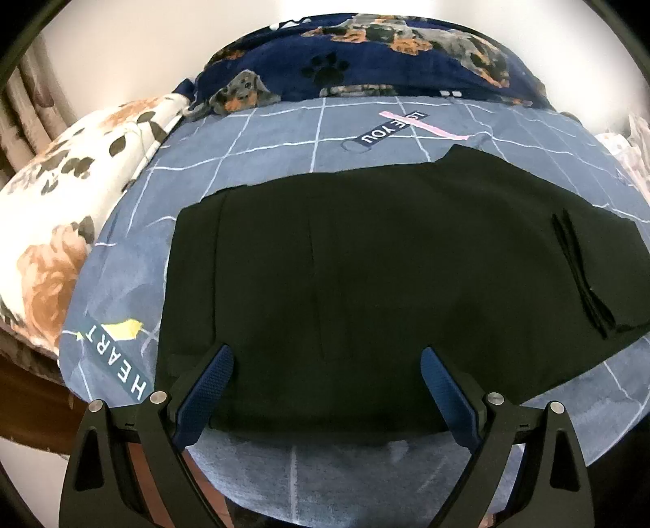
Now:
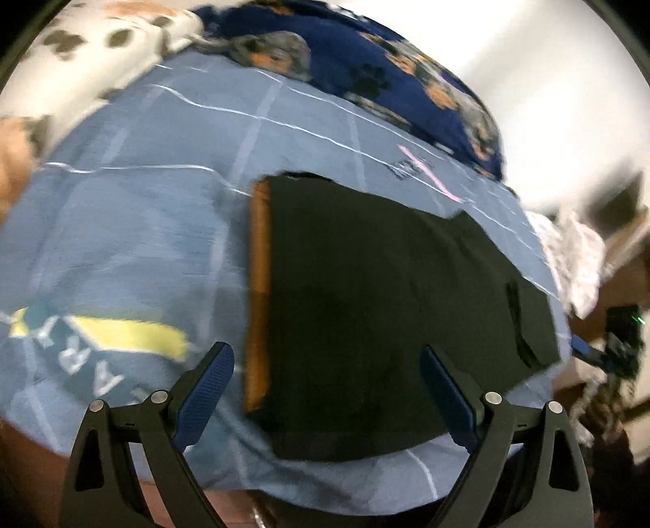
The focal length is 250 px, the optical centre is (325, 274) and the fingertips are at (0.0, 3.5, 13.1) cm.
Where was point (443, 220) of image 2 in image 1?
[417, 165]
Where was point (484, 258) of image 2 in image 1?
[498, 191]
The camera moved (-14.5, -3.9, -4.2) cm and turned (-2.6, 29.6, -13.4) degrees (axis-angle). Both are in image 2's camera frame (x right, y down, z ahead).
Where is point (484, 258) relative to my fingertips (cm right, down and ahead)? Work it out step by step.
Same point in image 1: (498, 191)
Lens distortion: large, but it has little effect on this depth
Corrected for the turn = (498, 191) rotated by (2.6, -29.6, 13.4) degrees = (361, 217)
Parallax in x = 361 - 484 = -123 px
Pixels from centre = 361 - 325 = 36 px
Depth = (focal length · move right - pixels from centre · move ahead) / parallax = (250 · (-14.5) - 36 · (-4.2)) / (-123) = (-3625 - (-151.2)) / (-123) = -3473.8 / (-123) = 28.2 cm
Right of the camera ≈ 20.9 cm
Down from the camera ≈ -2.2 cm
From the fingertips = (right, down, depth) - fingertips = (20.9, -2.2, 28.2) - (0.0, 3.5, 13.1) = (20.9, -5.7, 15.1) cm
If I closed now, would that point be between the fingertips? no
